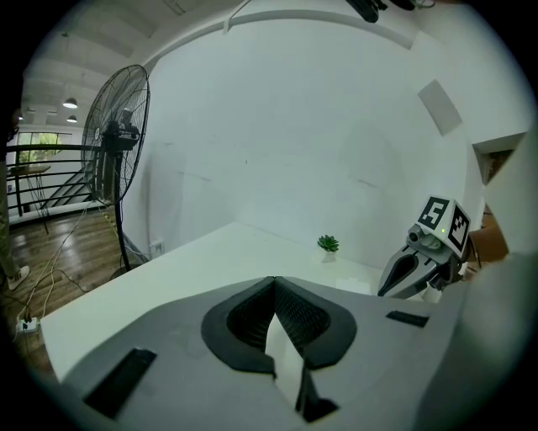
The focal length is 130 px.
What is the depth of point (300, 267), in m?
0.330
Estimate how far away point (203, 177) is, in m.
0.537
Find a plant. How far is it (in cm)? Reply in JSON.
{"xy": [328, 242], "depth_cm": 38.4}
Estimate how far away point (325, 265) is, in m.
0.369
